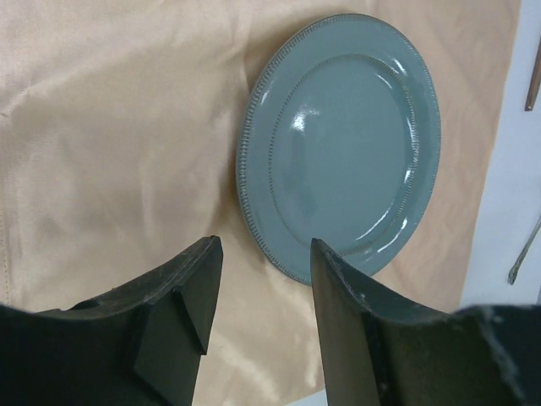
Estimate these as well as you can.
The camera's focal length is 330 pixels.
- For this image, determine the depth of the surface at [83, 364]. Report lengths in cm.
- 5.1 cm
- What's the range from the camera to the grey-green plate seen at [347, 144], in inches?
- 10.9 in
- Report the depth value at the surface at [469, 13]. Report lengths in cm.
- 33.8 cm
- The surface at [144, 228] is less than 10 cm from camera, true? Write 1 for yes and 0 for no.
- 0
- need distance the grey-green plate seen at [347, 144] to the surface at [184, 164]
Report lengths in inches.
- 5.4 in
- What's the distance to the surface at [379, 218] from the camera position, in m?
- 0.315 m
